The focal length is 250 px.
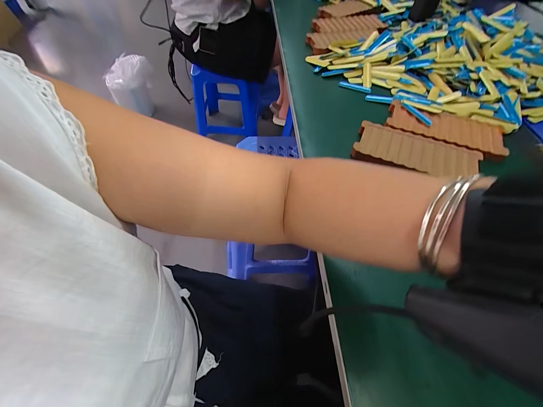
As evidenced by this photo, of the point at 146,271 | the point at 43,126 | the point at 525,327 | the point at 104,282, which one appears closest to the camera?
the point at 525,327

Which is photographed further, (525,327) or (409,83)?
(409,83)

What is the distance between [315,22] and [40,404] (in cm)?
76.0

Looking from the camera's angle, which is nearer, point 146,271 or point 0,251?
point 0,251

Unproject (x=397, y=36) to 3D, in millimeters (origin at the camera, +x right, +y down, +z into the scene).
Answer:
(260, -345, 515)

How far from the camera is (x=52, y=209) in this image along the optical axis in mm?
131

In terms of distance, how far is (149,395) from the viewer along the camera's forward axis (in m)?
0.179

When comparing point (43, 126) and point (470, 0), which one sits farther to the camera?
point (470, 0)

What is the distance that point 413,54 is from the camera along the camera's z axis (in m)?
0.479

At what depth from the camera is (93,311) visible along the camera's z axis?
0.149m

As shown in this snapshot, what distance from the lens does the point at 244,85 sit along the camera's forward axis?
3.653ft

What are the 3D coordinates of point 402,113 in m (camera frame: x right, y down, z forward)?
(0.220, -0.151, 0.419)

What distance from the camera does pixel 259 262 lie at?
832mm

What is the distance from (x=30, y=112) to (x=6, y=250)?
7.0 centimetres

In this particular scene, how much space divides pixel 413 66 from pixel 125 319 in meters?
0.595

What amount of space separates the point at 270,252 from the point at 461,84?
64.6 centimetres

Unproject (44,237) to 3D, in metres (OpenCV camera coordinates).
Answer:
(-0.118, 0.018, 0.130)

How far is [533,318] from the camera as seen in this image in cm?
10.6

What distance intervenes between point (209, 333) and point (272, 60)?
1.030 m

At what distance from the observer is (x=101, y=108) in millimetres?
162

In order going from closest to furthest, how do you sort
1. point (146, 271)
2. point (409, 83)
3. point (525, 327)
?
1. point (525, 327)
2. point (146, 271)
3. point (409, 83)

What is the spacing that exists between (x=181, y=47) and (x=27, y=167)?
976mm

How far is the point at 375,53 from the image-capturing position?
0.499 meters
